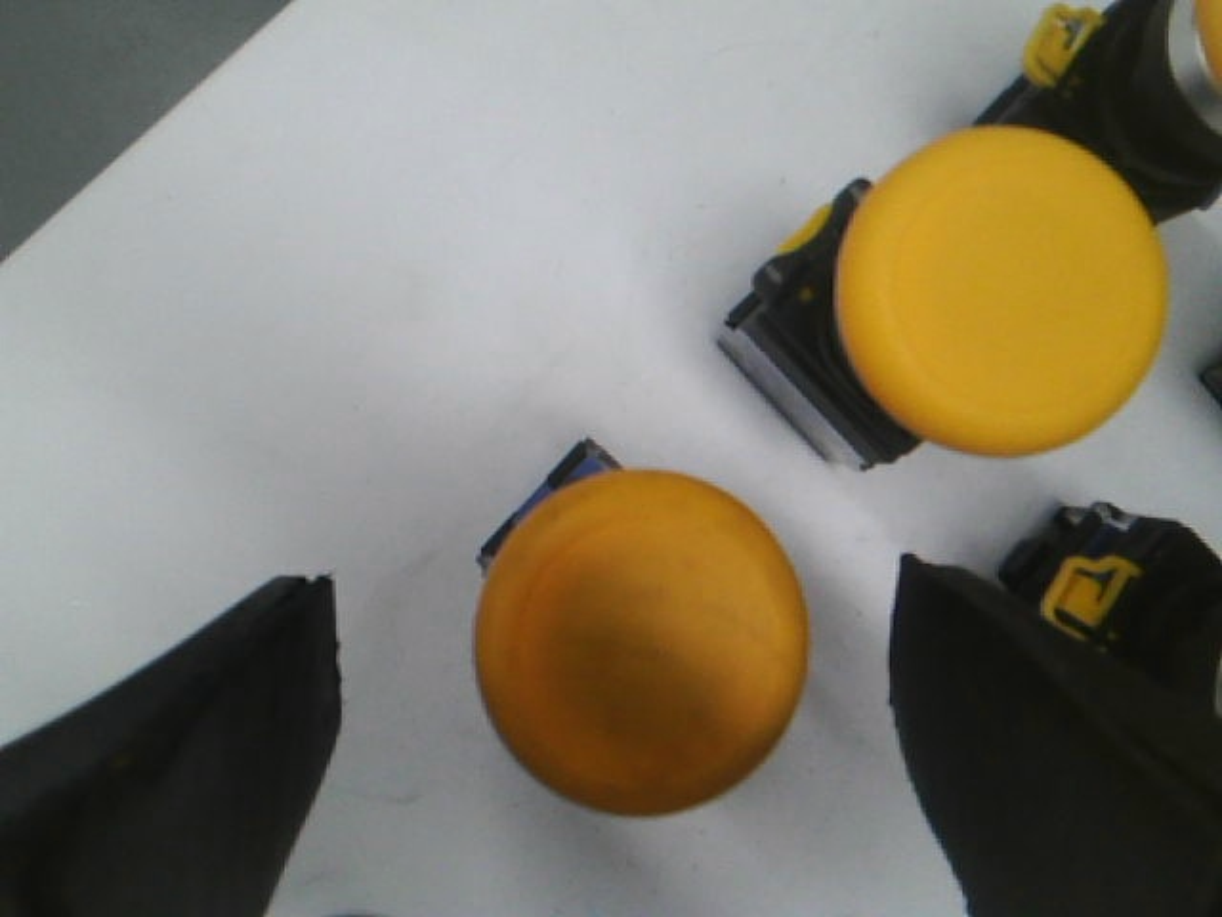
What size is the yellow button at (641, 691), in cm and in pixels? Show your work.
True span ≈ 3.8 cm
Endpoints: (641, 472), (641, 814)
Apparent span = 814 - 472 = 342 px
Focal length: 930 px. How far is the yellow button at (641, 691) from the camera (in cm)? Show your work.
Depth = focal length · true span / apparent span = 930 · 3.8 / 342 = 10.3 cm
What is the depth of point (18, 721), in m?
0.170
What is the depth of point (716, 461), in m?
0.182
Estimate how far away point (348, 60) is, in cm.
18.0
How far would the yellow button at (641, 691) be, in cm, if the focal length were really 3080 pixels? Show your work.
Depth = focal length · true span / apparent span = 3080 · 3.8 / 342 = 34.2 cm
